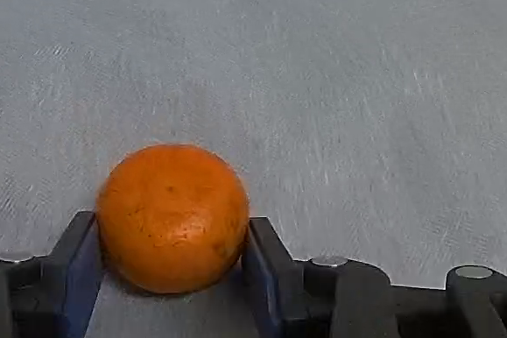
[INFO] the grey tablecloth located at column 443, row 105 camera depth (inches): 8
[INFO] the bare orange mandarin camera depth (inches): 5
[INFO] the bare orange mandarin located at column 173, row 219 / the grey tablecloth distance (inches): 4
